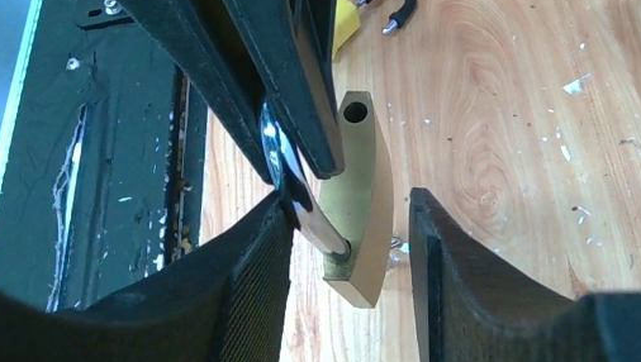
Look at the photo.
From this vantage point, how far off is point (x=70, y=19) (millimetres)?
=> 417
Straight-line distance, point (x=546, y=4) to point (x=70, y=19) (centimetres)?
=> 34
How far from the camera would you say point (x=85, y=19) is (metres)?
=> 0.41
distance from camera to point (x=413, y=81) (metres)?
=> 0.32
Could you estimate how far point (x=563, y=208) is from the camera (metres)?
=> 0.27
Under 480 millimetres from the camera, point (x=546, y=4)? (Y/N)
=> Y
